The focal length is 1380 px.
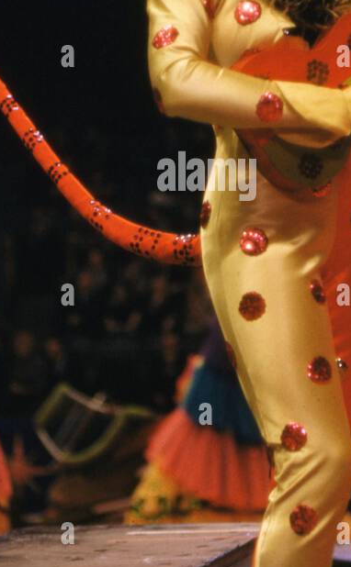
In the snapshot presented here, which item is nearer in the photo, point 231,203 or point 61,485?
point 231,203

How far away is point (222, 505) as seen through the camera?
5.20m

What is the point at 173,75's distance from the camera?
2.52 meters

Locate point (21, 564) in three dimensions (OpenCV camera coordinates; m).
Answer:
(-0.34, 0.63, 3.13)

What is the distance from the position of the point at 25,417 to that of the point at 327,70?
3429 millimetres

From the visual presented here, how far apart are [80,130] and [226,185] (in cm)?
263

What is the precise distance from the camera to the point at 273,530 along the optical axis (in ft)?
8.46

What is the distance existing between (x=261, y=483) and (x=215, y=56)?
2.83m

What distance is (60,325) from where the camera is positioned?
18.6 feet

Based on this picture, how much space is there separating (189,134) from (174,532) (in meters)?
2.22

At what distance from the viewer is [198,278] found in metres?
5.83

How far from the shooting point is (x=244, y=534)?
3.46 meters

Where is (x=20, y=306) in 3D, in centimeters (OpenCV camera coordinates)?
(-62, 9, 556)

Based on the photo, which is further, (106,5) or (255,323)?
(106,5)

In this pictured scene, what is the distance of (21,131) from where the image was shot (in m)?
3.14

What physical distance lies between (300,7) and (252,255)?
1.66ft

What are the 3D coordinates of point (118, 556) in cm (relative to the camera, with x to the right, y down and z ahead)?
(-13, 62, 319)

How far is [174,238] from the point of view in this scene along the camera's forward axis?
2960 millimetres

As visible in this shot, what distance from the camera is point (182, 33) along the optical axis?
8.45 feet

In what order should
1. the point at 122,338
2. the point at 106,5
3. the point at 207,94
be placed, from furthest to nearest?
1. the point at 122,338
2. the point at 106,5
3. the point at 207,94

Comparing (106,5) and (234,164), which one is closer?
(234,164)

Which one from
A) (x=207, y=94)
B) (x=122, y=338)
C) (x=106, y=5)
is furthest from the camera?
(x=122, y=338)

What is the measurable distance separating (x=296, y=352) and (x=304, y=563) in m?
0.39
